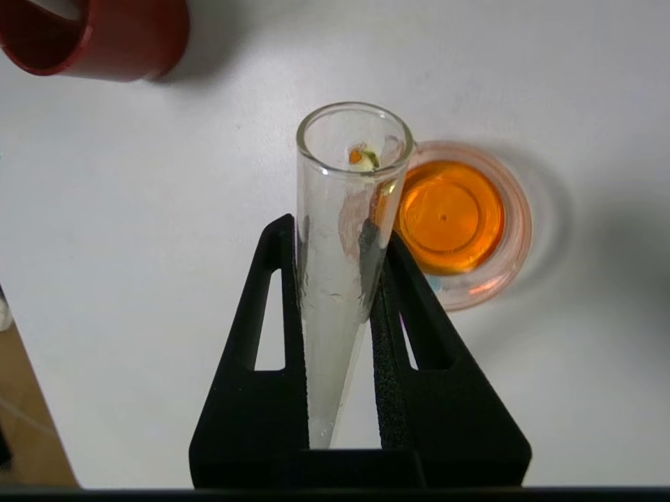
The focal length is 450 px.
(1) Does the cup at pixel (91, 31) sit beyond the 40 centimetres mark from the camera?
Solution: No
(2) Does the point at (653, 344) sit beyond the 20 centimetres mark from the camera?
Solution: Yes
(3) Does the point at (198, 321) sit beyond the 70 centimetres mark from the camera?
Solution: No
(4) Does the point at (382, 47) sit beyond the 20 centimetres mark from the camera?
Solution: Yes
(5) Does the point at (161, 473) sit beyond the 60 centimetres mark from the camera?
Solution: No
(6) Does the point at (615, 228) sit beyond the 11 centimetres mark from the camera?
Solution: Yes
